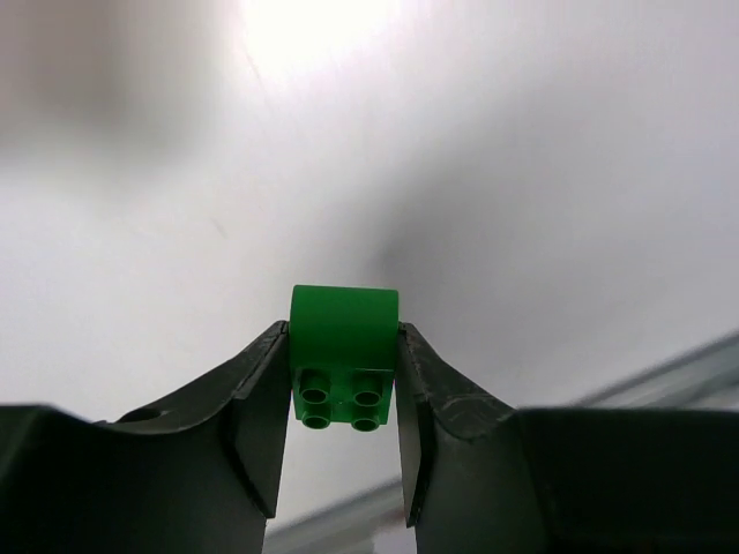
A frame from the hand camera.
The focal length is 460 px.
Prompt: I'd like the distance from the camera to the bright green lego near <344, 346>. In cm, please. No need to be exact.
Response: 14 cm

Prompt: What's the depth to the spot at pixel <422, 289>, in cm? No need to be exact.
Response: 26 cm

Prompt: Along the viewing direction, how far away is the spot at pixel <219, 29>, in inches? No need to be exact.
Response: 9 in

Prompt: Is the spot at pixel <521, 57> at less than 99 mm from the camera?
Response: No

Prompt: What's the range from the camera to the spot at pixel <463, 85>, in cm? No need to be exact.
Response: 22 cm

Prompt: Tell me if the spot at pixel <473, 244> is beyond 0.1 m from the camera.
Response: Yes

